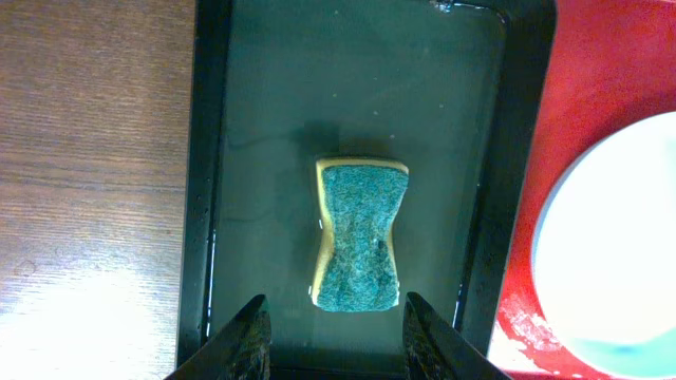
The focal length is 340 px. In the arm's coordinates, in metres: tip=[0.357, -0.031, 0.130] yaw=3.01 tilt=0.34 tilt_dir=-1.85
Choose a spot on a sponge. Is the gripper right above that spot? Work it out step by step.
Sponge: pixel (362, 184)
Going straight down, the gripper lands at: (327, 223)
Gap right in the picture: about 0.020 m
Gap up in the picture: about 0.025 m
Picture right, in the arm's axes = (cos(yaw), sin(yaw)) = (cos(3.01), sin(3.01)) = (-0.991, 0.131)
Picture up, in the arm's axes = (-sin(yaw), cos(yaw)) = (-0.131, -0.991)
Move = gap right * picture right + gap up * picture up = 0.020 * (-0.991, 0.131) + 0.025 * (-0.131, -0.991) = (-0.023, -0.022) m
New position = tip + move = (0.357, -0.031) + (-0.023, -0.022) = (0.334, -0.053) m
Length of the move = sqrt((-0.023)^2 + (-0.022)^2) = 0.032 m
Lined up (within 0.02 m)? 0.032 >= 0.02, so no
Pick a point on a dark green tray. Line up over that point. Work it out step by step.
Dark green tray: pixel (397, 79)
Going straight down, the gripper lands at: (327, 223)
Gap right in the picture: about 0.044 m
Gap up in the picture: about 0.089 m
Picture right, in the arm's axes = (cos(yaw), sin(yaw)) = (cos(3.01), sin(3.01)) = (-0.991, 0.131)
Picture up, in the arm's axes = (-sin(yaw), cos(yaw)) = (-0.131, -0.991)
Move = gap right * picture right + gap up * picture up = 0.044 * (-0.991, 0.131) + 0.089 * (-0.131, -0.991) = (-0.055, -0.082) m
New position = tip + move = (0.357, -0.031) + (-0.055, -0.082) = (0.302, -0.113) m
Length of the move = sqrt((-0.055)^2 + (-0.082)^2) = 0.099 m
Lined up already (within 0.02 m)? 0.099 >= 0.02, so no
